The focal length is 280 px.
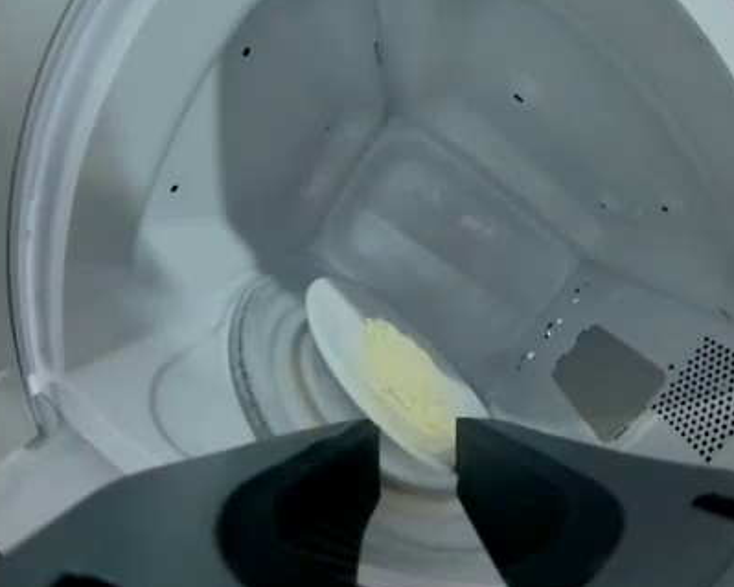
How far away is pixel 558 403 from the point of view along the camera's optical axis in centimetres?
21.1

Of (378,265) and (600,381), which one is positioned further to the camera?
(378,265)

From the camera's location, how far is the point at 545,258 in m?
0.271

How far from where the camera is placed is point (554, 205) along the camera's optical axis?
211 millimetres

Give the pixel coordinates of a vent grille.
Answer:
[712,392]

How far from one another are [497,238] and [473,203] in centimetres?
4.7

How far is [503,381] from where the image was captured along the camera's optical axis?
30.3 centimetres

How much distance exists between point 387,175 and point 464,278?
5.46 inches

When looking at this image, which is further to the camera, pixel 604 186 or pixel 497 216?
pixel 497 216

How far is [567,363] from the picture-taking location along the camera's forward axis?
225mm

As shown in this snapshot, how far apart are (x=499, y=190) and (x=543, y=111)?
0.461 feet

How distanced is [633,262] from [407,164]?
0.230 metres

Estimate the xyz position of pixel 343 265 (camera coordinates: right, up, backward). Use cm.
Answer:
(-2.6, 3.0, -30.1)

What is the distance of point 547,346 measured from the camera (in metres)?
0.265

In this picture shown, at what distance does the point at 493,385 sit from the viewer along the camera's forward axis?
310mm

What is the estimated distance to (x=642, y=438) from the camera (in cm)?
12.1

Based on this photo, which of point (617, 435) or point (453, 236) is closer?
point (617, 435)

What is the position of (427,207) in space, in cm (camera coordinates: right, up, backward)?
(6.0, 8.8, -26.9)
